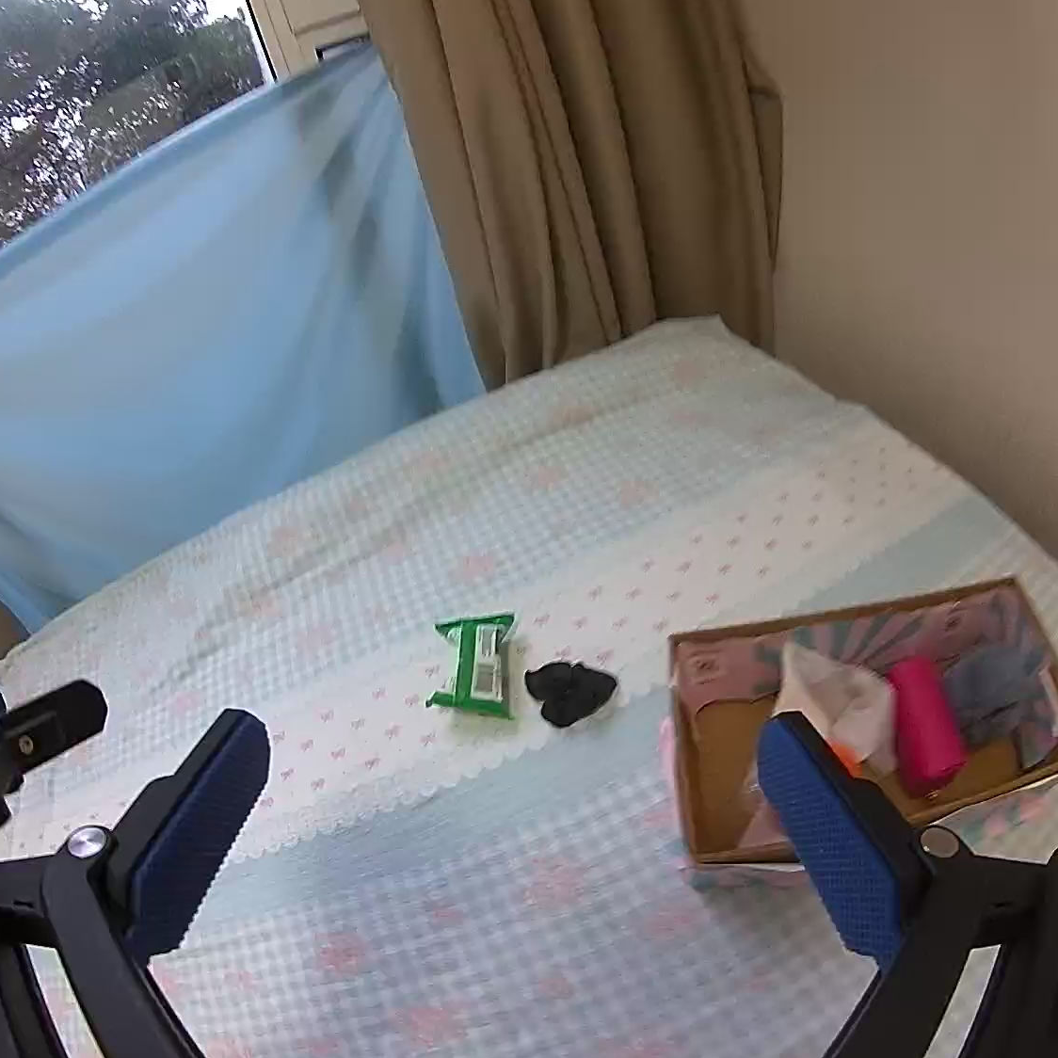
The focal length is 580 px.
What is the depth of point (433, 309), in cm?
95.9
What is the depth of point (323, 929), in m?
0.39
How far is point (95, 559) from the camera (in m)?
0.97
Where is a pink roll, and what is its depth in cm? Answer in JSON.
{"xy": [923, 726], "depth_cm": 32.3}
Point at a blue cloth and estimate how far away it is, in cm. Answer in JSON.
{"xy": [151, 361], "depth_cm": 81.9}
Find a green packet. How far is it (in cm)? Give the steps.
Pixel: (476, 667)
Edges: (468, 713), (473, 617)
Apparent span = √((473 − 468)² + (713 − 617)²) = 96 px
Actual span ≈ 9.0 cm
Depth = focal length × actual span / apparent span = 580 × 9.0 / 96 = 54.4 cm
